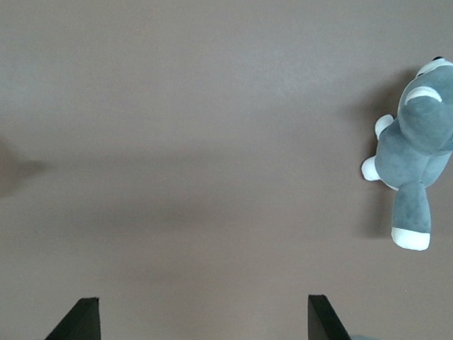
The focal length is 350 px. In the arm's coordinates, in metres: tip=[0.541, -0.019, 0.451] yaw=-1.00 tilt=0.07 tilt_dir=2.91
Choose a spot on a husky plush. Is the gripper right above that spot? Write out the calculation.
Husky plush: pixel (448, 107)
Going straight down, the gripper lands at: (231, 164)
Gap right in the picture ≈ 0.276 m
Gap up in the picture ≈ 0.093 m
Picture right, in the arm's axes = (cos(yaw), sin(yaw)) = (cos(-1.00), sin(-1.00)) = (0.540, -0.841)
Picture up, in the arm's axes = (-sin(yaw), cos(yaw)) = (0.841, 0.540)
Move = gap right × picture right + gap up × picture up = 0.276 × (0.540, -0.841) + 0.093 × (0.841, 0.540) = (0.227, -0.182) m
New position = tip + move = (0.541, -0.019) + (0.227, -0.182) = (0.768, -0.201) m
Distance to move = √(0.227² + (-0.182)²) = 0.291 m
Lined up (within 0.02 m)? 0.291 ≥ 0.02, so no
